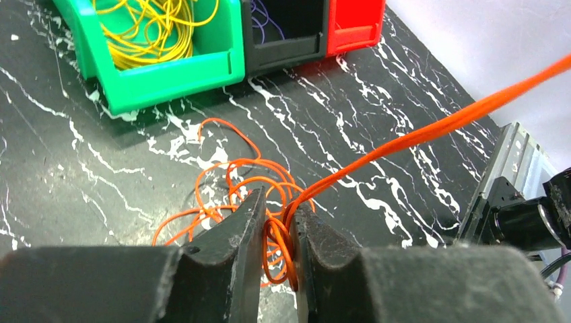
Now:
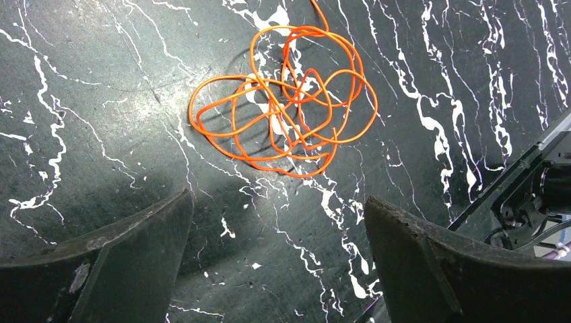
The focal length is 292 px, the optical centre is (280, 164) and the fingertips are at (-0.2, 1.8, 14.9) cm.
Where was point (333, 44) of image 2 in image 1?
[264, 166]
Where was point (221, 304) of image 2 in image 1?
out of view
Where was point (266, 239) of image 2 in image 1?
out of view
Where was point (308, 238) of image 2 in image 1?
out of view
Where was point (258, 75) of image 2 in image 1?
[208, 205]
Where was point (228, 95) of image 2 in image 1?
[185, 228]
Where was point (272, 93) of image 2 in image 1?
[224, 217]
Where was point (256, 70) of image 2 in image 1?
[205, 202]
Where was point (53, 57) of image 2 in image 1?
[29, 236]
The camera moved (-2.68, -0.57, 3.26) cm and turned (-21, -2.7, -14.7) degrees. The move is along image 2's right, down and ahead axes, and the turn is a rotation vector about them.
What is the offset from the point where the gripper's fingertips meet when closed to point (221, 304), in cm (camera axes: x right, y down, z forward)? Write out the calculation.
In image 1: out of view, so can't triangulate
Depth by eye: about 19.3 cm
Right of the camera = (x - centre x) * depth / focal length = (221 - 280) * 19.3 / 292 = -3.9 cm
Down from the camera = (y - centre y) * depth / focal length = (304 - 164) * 19.3 / 292 = 9.3 cm
From the fingertips = (right, down, depth) - fingertips = (-3.9, 9.3, 19.3) - (-0.2, 1.8, 14.9) = (-3.7, 7.5, 4.4) cm
Between the fingers? no
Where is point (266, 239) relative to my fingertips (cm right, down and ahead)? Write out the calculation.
In image 1: out of view, so can't triangulate
Depth by eye: about 20.6 cm
Right of the camera = (x - centre x) * depth / focal length = (266 - 280) * 20.6 / 292 = -1.0 cm
Down from the camera = (y - centre y) * depth / focal length = (239 - 164) * 20.6 / 292 = 5.3 cm
From the fingertips = (right, down, depth) - fingertips = (-1.0, 5.3, 20.6) - (-0.2, 1.8, 14.9) = (-0.8, 3.5, 5.7) cm
Between the fingers? no
